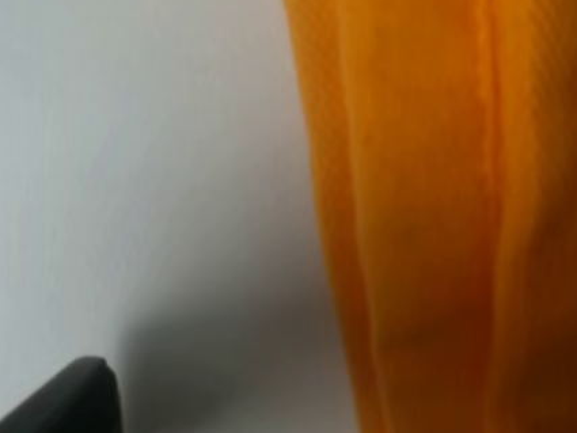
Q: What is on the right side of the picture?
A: Orange fabric
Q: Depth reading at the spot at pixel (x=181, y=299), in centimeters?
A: 12.4 cm.
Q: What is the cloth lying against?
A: A pale, plain surface
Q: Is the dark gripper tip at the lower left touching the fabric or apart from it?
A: Apart from it
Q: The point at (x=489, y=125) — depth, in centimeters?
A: 10.3 cm.
